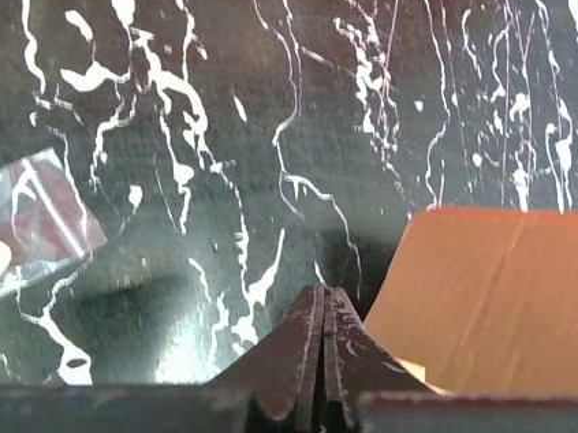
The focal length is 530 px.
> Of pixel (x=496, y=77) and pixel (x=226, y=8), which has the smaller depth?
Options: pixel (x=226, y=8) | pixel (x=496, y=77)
pixel (x=226, y=8)
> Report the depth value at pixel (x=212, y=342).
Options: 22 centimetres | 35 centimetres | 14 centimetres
22 centimetres
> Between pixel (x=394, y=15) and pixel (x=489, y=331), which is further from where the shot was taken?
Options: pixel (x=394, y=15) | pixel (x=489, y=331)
pixel (x=394, y=15)
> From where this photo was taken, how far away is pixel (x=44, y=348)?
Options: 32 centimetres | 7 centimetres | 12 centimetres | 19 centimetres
19 centimetres
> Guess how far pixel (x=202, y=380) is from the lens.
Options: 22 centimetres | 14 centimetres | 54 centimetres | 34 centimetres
22 centimetres
